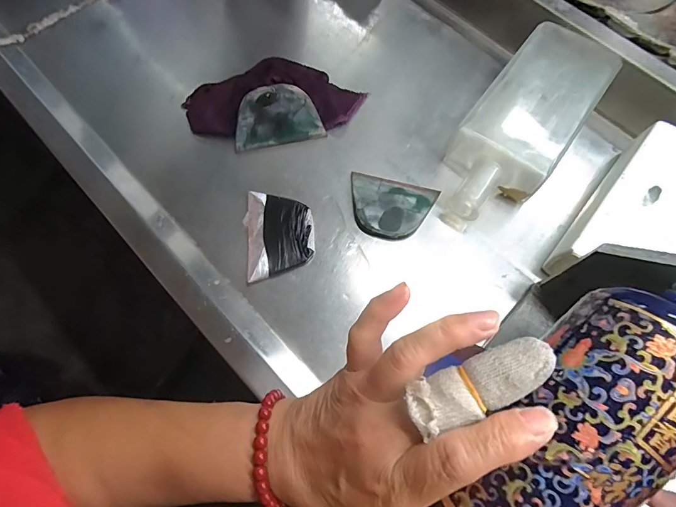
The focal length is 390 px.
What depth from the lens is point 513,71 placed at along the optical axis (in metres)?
0.38

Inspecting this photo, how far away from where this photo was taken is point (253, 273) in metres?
0.34

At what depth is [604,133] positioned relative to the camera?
41.2 cm

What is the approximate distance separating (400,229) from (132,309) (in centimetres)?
78.4

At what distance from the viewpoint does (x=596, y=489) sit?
18.3 centimetres

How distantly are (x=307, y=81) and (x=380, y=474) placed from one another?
14.35 inches

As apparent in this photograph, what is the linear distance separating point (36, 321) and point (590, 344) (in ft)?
3.91

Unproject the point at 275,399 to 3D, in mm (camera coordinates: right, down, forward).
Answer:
(-40, 92, 247)

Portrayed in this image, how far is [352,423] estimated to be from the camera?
19.5 centimetres

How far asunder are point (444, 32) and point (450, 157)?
7.09 inches

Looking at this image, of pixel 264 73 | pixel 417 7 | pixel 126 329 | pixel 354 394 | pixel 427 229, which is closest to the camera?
pixel 354 394

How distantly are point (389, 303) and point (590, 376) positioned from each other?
0.11 m

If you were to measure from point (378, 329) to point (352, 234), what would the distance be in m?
0.17

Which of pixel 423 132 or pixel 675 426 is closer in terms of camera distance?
pixel 675 426

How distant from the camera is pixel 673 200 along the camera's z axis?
1.064 ft

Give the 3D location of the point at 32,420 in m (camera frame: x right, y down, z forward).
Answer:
(-0.205, 0.112, 0.262)

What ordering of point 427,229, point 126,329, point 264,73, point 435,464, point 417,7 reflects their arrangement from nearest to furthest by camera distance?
point 435,464, point 427,229, point 264,73, point 417,7, point 126,329

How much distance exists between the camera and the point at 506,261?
0.35 m

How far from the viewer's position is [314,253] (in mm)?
353

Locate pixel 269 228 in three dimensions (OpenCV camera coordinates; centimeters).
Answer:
(-6.2, -2.3, 35.7)

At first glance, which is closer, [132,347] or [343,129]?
[343,129]

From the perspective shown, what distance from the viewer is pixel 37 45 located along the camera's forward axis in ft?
1.50

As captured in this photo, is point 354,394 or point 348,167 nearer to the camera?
point 354,394
